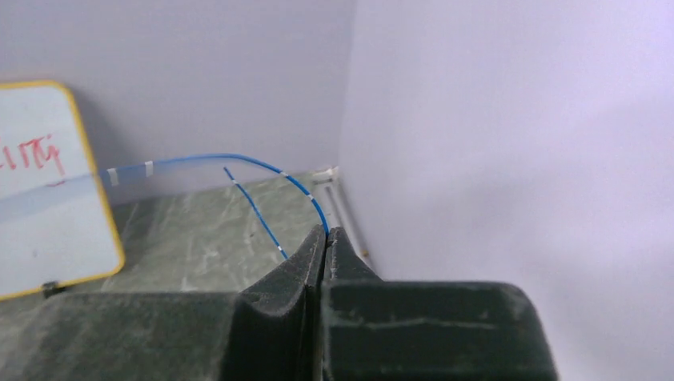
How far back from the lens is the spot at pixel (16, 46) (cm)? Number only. 41.4
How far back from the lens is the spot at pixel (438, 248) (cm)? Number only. 40.2
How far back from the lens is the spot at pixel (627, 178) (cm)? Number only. 19.0
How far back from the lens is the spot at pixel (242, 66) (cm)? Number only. 51.2
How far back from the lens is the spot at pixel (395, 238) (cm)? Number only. 51.8
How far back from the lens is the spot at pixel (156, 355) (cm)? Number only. 3.0
